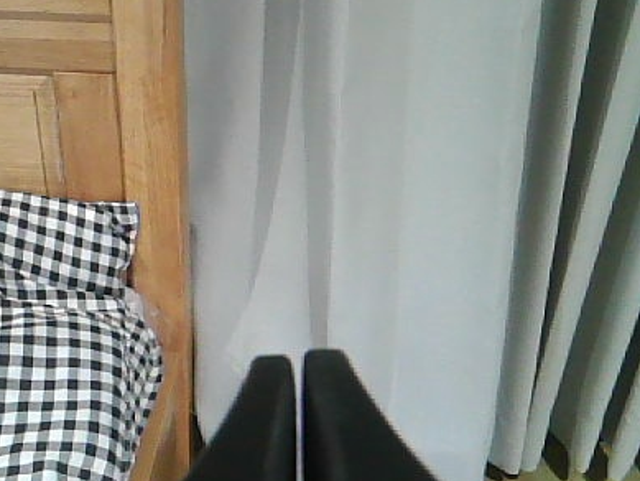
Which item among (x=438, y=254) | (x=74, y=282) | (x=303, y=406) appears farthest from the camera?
(x=438, y=254)

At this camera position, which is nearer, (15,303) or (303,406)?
(303,406)

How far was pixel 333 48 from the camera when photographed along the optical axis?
87.0cm

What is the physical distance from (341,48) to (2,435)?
19.81 inches

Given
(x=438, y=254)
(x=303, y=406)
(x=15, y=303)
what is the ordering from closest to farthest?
1. (x=303, y=406)
2. (x=15, y=303)
3. (x=438, y=254)

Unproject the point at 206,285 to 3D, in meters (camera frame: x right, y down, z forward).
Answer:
(-0.144, 0.058, 1.030)

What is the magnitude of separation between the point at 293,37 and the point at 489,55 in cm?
22.2

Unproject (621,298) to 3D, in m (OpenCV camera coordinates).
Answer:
(0.438, 0.085, 1.218)

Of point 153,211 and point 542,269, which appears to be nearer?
point 153,211

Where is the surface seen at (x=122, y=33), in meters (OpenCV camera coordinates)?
(-0.196, -0.205, 0.796)

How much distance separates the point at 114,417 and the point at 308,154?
388 millimetres

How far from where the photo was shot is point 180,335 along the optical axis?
978mm

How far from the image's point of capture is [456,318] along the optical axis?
107.5cm

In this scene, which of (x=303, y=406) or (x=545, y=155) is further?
(x=545, y=155)

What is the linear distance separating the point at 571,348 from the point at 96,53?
34.50 inches

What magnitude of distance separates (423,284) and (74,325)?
45.7 centimetres

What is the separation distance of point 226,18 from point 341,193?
0.242 meters

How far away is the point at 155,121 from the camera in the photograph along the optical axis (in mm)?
837

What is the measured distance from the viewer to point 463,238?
101.2cm

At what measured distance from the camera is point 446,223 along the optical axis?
3.293 feet

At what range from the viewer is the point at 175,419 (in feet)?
3.253

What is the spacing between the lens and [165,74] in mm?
815

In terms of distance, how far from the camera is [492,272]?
3.421 feet
